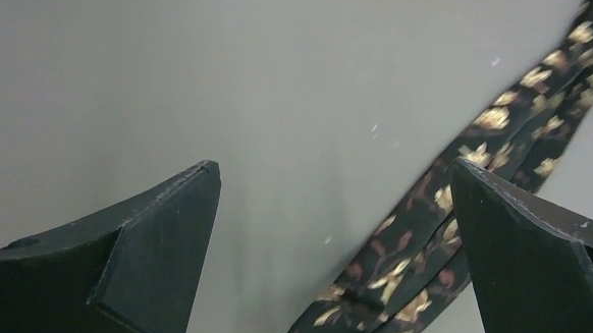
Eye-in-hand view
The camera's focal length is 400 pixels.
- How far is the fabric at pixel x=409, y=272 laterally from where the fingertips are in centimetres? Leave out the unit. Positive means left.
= -5.0
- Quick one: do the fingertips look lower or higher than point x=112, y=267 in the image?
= higher
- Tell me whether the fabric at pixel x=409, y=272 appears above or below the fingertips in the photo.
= below
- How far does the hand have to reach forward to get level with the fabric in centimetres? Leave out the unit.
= 0.9
